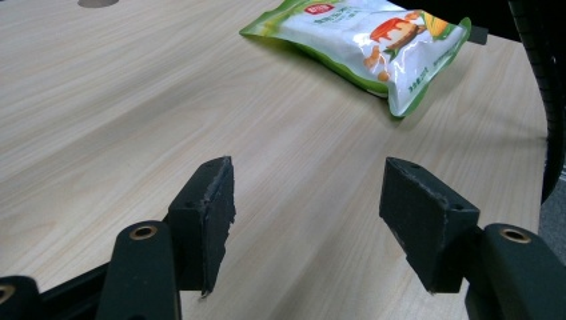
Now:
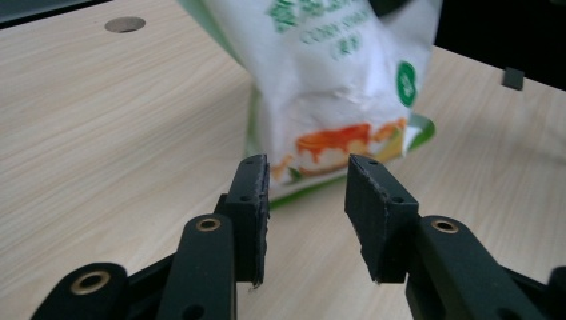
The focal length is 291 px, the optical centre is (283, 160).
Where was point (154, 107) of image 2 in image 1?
[129, 69]
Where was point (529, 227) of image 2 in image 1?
[489, 154]
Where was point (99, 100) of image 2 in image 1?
[74, 65]
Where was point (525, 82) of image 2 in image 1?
[489, 37]
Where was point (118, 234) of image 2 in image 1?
[94, 174]
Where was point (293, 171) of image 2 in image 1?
moved
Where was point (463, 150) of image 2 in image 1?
[430, 94]
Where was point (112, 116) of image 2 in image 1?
[88, 78]
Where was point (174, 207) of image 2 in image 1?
[150, 150]
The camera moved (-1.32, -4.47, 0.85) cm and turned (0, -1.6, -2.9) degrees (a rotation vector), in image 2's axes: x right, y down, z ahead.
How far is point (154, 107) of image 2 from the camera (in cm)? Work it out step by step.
Same point in image 1: (129, 69)
Lens distortion: small
Corrected for the turn = (129, 69) rotated by (0, 1.6, 2.9) degrees = (144, 63)
Shift in y = 63 - 107 = -44 px
Pixels from centre = 63 - 160 = -97 px
Depth = (focal length * move down - pixels from centre * move ahead) / shift = (291 * (-4.47) - (-97) * 0.85) / (-44) = (-1300.77 - (-82.45)) / (-44) = -1218.32 / (-44) = 27.7 cm
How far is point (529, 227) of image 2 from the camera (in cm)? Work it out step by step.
Same point in image 1: (489, 154)
Lens distortion: small
Corrected for the turn = (489, 154) rotated by (0, 1.6, 2.9) degrees = (501, 165)
Shift in y = 165 - 227 = -62 px
Pixels from centre = 165 - 160 = 5 px
Depth = (focal length * move down - pixels from centre * move ahead) / shift = (291 * (-4.47) - 5 * 0.85) / (-62) = (-1300.77 - 4.25) / (-62) = -1305.02 / (-62) = 21.0 cm
